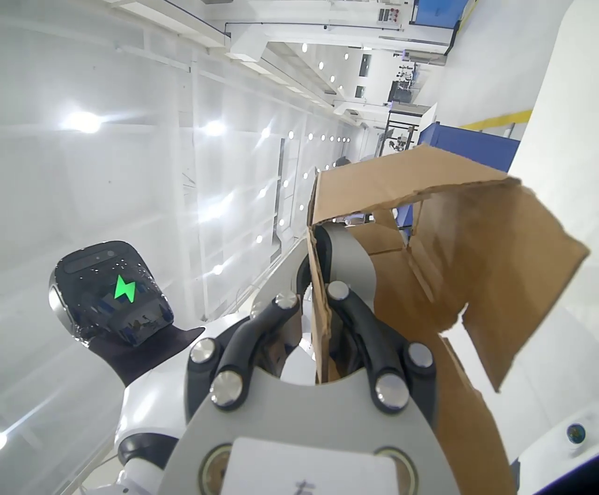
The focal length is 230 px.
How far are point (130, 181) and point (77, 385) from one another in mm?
2901

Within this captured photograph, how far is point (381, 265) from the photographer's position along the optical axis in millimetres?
210

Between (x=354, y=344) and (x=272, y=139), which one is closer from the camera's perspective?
(x=354, y=344)

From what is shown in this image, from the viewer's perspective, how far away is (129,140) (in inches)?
119.28

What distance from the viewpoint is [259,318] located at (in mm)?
82

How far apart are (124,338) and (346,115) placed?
28.832 ft

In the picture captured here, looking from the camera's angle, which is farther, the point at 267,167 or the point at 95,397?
the point at 267,167

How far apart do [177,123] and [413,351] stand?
4.583 m

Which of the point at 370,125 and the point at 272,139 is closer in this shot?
the point at 272,139

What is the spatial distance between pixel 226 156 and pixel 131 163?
1826 millimetres

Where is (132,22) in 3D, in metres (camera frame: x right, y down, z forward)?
(-2.418, -2.960, 2.675)

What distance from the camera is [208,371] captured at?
0.068 m

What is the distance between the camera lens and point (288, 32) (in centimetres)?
384.7

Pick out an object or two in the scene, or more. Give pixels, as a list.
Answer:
- carton (469, 244)

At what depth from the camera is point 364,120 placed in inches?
293.92

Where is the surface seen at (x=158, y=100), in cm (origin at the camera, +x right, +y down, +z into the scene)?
(-230.3, -215.4, 324.5)

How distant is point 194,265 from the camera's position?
171.17 inches

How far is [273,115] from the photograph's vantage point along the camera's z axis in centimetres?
559.4
